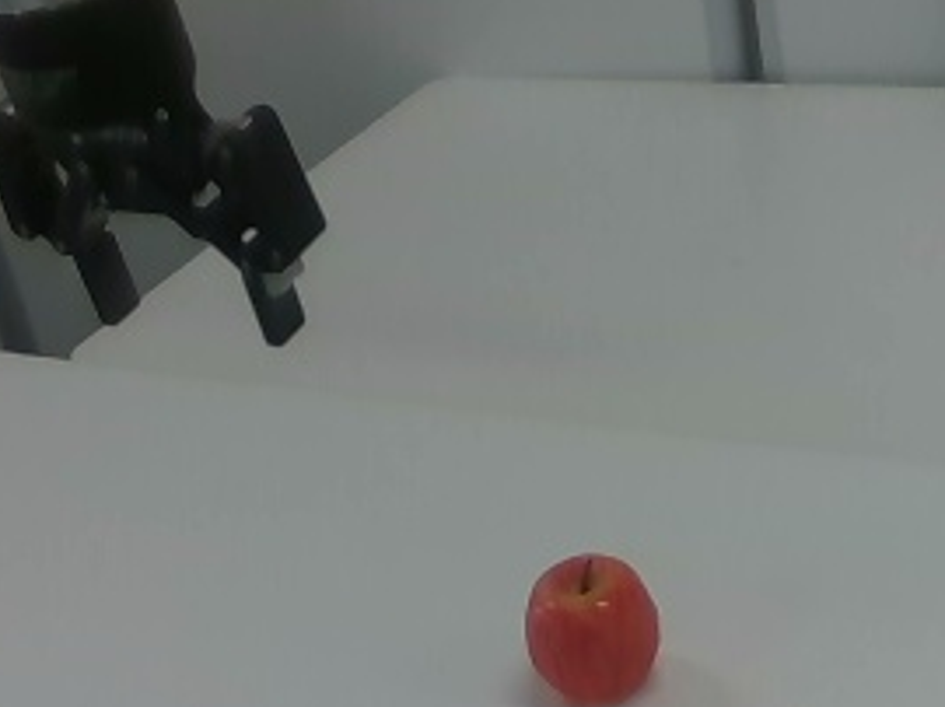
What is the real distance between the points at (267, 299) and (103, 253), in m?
0.09
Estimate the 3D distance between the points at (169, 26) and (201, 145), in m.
0.05
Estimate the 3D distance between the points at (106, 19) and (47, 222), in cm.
14.0
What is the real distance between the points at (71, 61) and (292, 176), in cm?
9.7
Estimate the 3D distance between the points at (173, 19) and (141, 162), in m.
0.06
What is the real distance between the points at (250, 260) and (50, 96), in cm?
10.2
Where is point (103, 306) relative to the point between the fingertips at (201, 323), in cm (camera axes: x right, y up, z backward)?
-4.4, 0.8, -0.7
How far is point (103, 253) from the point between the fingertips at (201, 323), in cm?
5.3
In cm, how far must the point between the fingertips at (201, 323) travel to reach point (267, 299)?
5.5
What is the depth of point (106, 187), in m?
0.88
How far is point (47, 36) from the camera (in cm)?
80.3
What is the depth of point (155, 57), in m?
0.82
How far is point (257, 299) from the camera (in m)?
0.88
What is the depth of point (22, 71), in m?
0.82
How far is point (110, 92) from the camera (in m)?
0.82
